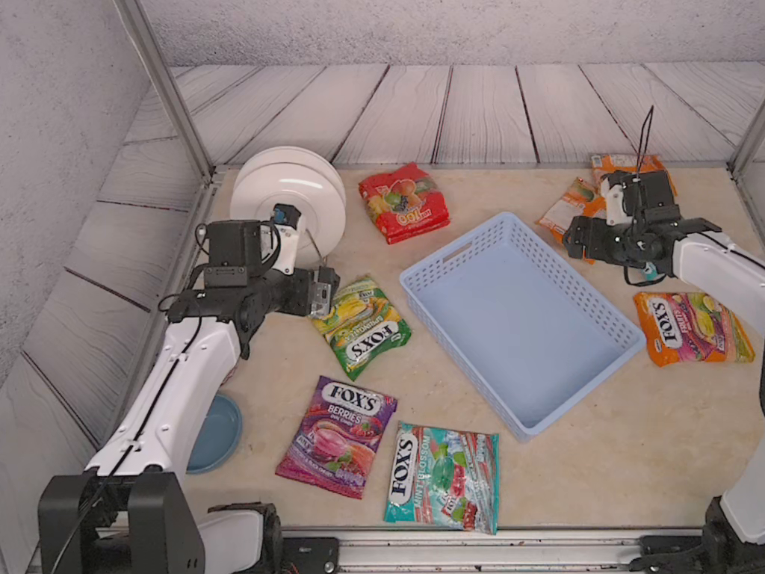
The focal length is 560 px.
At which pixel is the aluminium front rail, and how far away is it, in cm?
(530, 572), 75.5 cm
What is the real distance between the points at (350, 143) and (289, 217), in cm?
48.9
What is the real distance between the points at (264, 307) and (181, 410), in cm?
22.5
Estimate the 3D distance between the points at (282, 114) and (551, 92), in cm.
55.2
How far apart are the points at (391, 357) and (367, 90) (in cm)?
51.5
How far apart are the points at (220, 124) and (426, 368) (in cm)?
67.2
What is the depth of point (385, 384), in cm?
92.2
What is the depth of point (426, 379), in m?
0.928
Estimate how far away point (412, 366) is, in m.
0.941
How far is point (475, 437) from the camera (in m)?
0.846
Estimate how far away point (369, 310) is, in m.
0.982
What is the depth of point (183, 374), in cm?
50.8
